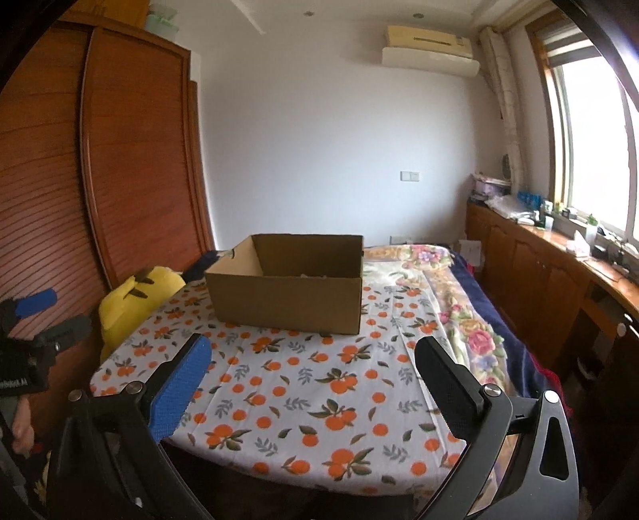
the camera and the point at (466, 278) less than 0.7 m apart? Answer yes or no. No
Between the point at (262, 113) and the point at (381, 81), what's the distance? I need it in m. 1.10 m
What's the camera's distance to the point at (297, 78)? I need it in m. 1.72 m
